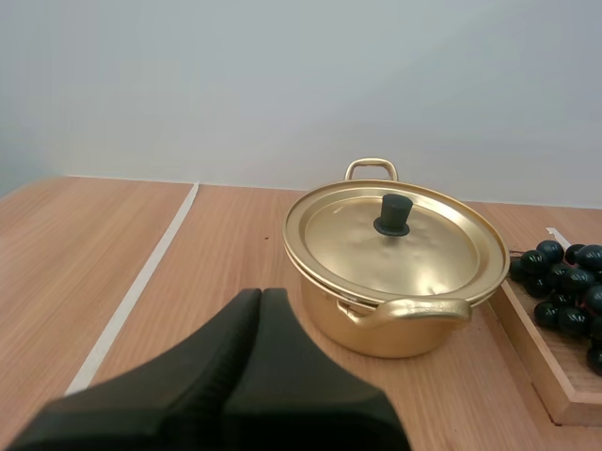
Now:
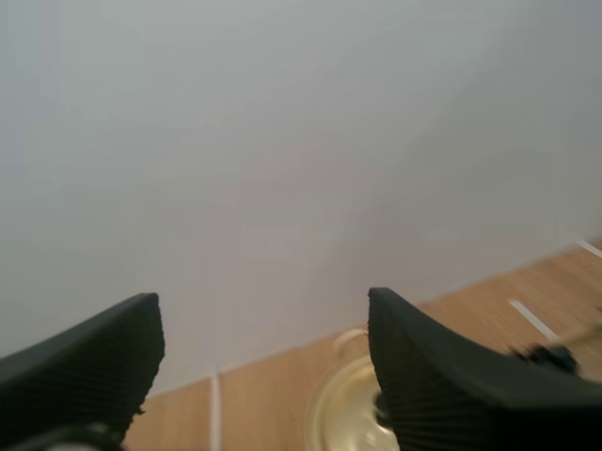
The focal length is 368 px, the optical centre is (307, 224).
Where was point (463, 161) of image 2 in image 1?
[577, 35]
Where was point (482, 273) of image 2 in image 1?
[525, 198]
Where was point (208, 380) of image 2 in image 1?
[192, 186]
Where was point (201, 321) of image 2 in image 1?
[212, 109]
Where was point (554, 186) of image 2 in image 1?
out of view
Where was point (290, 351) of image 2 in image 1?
[289, 193]
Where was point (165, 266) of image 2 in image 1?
[199, 13]
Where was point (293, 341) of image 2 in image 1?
[297, 184]
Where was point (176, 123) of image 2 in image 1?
out of view
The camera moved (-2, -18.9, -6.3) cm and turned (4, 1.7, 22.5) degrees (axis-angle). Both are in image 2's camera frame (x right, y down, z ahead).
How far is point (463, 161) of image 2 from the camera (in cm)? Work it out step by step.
Match in image 1: (577, 35)
Lens distortion: small
Corrected for the turn = (577, 35) rotated by (-4, -1.7, -22.5) degrees = (469, -12)
Shift in y = -12 - 161 = -173 px
Pixels from centre = -12 - 224 = -236 px
Depth = (focal length * move down - pixels from centre * move ahead) / shift = (368 * (-18.9) - (-236) * (-6.3)) / (-173) = (-6955.2 - 1486.8) / (-173) = -8442 / (-173) = 48.8 cm
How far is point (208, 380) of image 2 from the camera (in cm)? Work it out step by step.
Match in image 1: (192, 186)
Lens distortion: small
Corrected for the turn = (192, 186) rotated by (-4, -1.7, -22.5) degrees = (179, 260)
Shift in y = 260 - 380 = -120 px
Pixels from centre = 260 - 224 = 36 px
Depth = (focal length * move down - pixels from centre * move ahead) / shift = (368 * (-18.9) - 36 * (-6.3)) / (-120) = (-6955.2 - (-226.8)) / (-120) = -6728.4 / (-120) = 56.1 cm
